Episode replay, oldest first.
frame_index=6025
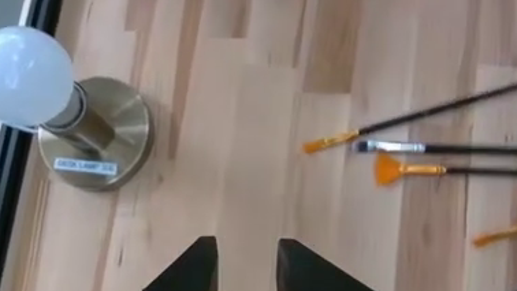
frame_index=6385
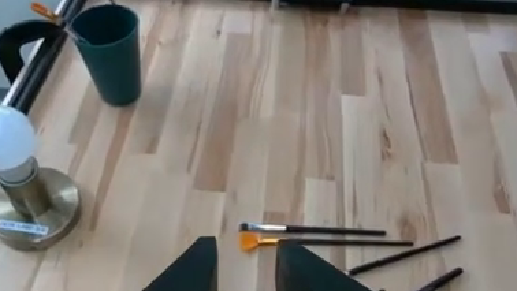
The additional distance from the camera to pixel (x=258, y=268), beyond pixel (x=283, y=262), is 34cm.
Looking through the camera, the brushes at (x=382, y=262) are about 45cm away.
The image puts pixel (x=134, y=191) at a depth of 49cm.
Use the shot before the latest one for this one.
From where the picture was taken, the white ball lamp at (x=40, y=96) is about 25cm away.
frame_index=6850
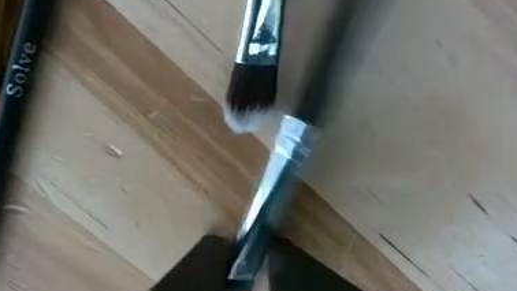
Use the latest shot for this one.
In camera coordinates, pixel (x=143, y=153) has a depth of 9cm.
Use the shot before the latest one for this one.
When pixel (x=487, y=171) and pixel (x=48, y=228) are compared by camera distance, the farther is pixel (x=487, y=171).
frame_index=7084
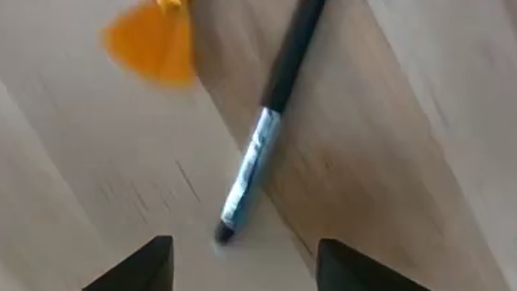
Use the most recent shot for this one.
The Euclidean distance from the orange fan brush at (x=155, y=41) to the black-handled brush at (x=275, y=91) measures 3cm.
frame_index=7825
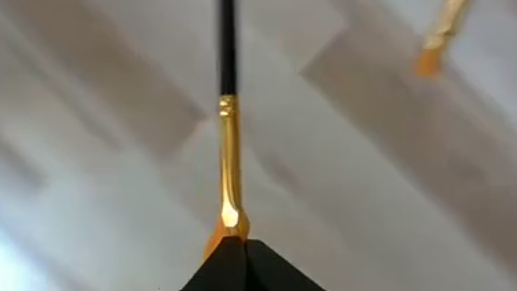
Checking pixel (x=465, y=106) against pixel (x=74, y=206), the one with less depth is pixel (x=465, y=106).
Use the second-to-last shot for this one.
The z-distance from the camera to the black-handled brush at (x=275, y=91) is 11cm.
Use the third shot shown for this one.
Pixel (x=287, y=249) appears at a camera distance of 10cm.
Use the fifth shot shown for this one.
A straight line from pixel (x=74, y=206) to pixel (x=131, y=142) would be 5cm long.
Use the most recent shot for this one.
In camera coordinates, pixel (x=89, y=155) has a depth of 22cm.
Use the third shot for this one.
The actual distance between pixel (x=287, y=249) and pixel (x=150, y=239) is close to 3cm.
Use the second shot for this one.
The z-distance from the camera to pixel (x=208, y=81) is 62cm.
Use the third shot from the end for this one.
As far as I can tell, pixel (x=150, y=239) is 9cm from the camera.
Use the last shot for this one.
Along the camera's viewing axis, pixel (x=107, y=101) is 22cm out.
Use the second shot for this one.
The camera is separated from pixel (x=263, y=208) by 49cm.
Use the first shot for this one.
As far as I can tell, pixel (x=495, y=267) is 32cm from the camera.
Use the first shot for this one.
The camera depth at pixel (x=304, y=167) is 35cm.
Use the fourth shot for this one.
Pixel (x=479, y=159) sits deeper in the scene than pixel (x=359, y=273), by 3cm.
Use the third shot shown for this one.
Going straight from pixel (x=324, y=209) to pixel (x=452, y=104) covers 3cm.
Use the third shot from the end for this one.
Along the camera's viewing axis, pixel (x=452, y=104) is 9cm out.
